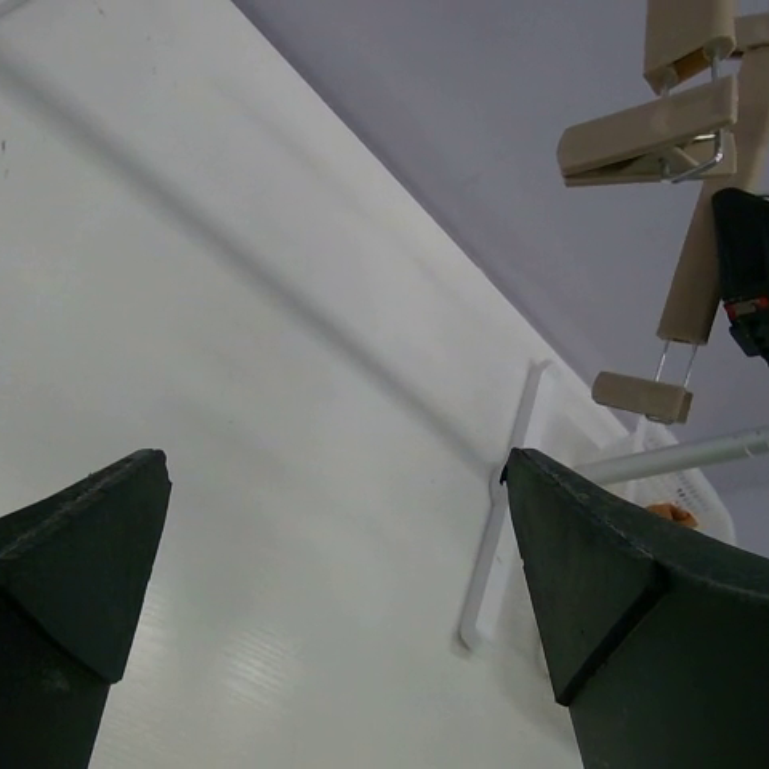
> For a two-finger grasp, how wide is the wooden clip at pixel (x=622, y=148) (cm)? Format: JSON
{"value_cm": 2.5}
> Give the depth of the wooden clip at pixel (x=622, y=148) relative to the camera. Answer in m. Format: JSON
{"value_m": 0.212}
